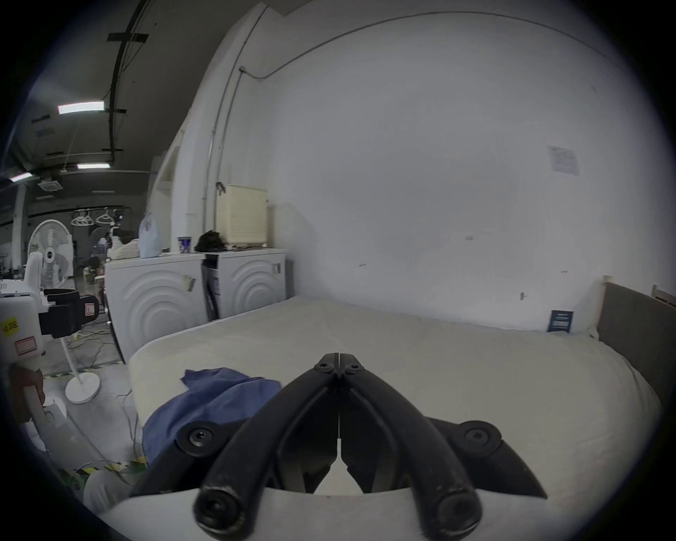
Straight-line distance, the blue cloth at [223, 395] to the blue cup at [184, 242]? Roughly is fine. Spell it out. Forty-one inches.
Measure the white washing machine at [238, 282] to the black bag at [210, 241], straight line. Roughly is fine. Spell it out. Sixteen inches.
